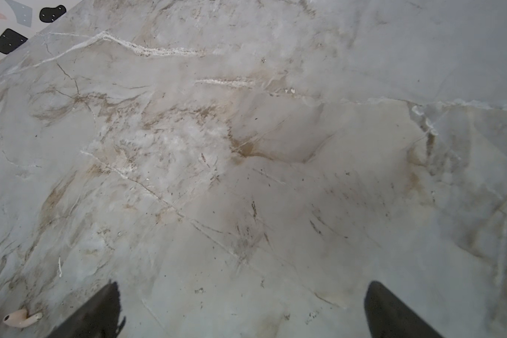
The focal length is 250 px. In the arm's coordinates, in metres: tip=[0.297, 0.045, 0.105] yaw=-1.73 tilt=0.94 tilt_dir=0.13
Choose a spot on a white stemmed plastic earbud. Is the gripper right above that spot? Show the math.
White stemmed plastic earbud: pixel (18, 320)
Going straight down, the gripper lands at: (288, 284)
Offset right in the picture ~ -0.257 m
Offset up in the picture ~ -0.032 m
Picture right, in the arm's axes = (cos(yaw), sin(yaw)) = (cos(-1.73), sin(-1.73)) = (-0.159, -0.987)
Picture up, in the arm's axes = (-sin(yaw), cos(yaw)) = (0.987, -0.159)
Move = offset right * picture right + offset up * picture up = -0.257 * (-0.159, -0.987) + (-0.032) * (0.987, -0.159) = (0.009, 0.259) m
New position = tip + move = (0.297, 0.045) + (0.009, 0.259) = (0.306, 0.304) m
Length of the move = sqrt(0.009**2 + 0.259**2) = 0.259 m
Lined up (within 0.02 m)? 0.259 >= 0.02, so no
